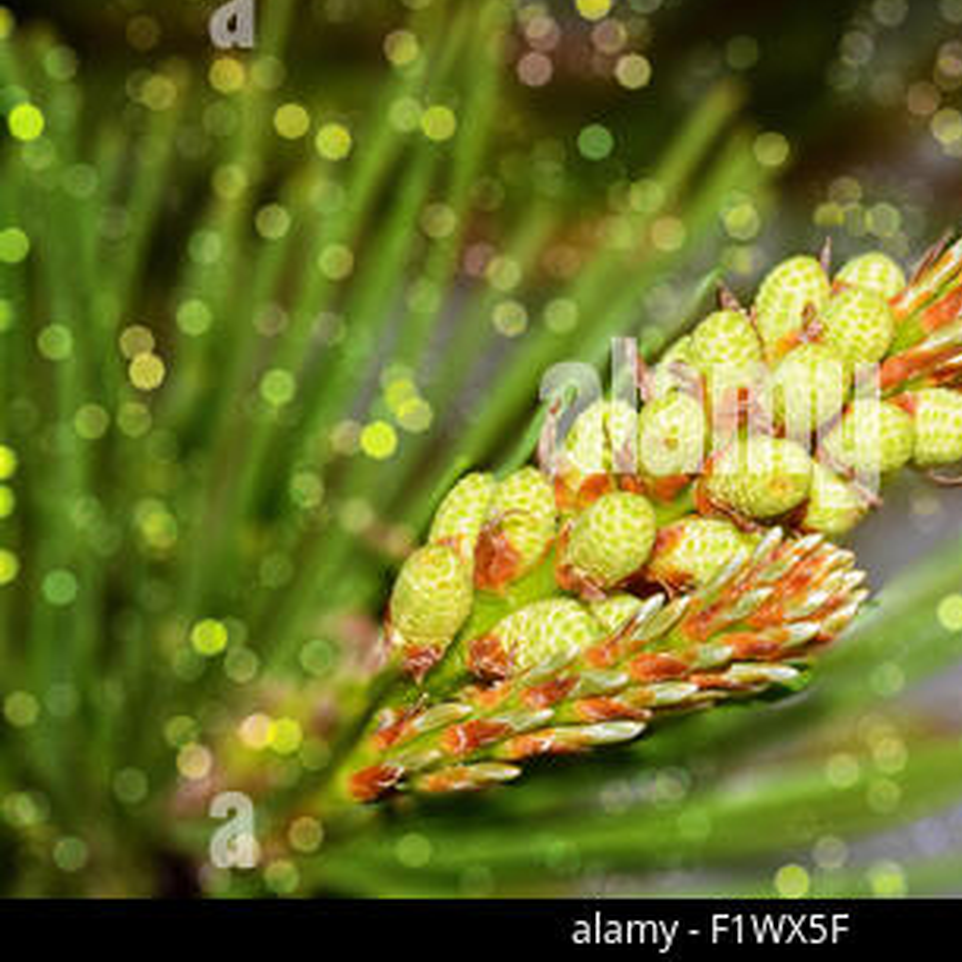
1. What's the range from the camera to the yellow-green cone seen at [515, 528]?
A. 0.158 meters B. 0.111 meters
A
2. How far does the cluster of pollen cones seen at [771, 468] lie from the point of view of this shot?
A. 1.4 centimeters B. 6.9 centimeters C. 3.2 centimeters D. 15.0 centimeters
D
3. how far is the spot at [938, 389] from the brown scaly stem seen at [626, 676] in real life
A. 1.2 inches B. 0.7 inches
A
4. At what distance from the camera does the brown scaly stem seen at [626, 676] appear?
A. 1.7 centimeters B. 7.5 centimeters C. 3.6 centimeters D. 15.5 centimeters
D
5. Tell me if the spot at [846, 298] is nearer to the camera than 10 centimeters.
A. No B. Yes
A
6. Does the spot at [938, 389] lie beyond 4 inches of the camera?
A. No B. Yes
B
